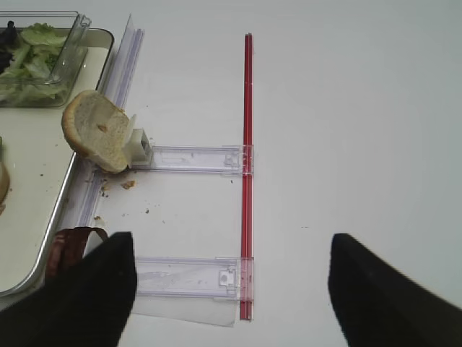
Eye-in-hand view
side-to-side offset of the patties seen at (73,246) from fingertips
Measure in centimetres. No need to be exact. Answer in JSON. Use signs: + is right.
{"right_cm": -13}

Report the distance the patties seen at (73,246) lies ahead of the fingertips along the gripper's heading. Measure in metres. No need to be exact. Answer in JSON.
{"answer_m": 0.14}

